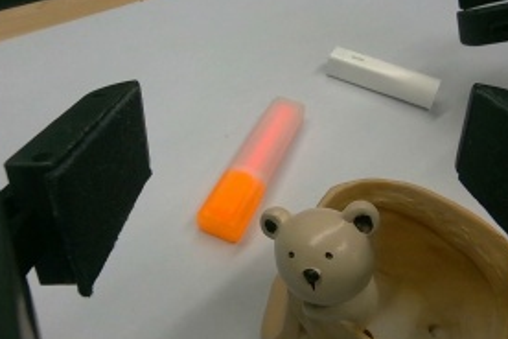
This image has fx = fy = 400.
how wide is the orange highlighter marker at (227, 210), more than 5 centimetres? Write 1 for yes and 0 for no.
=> 0
